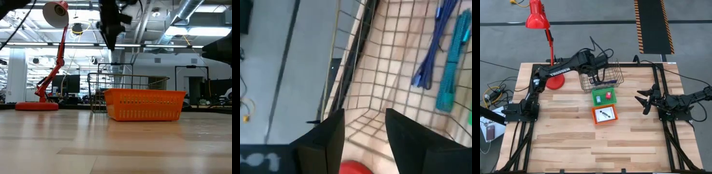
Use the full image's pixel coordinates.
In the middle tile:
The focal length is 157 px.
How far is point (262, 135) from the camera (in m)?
2.237
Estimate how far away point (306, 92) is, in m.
1.748
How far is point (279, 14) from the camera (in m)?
1.944
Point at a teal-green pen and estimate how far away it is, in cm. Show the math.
Location: (455, 61)
Endpoints: (442, 110), (465, 10)
Size in the image = √((465 - 442)² + (110 - 10)²) = 103 px
Actual size ≈ 17.5 cm
Depth = focal length · actual size / size in the image = 157 · 17.5 / 103 = 26.7 cm
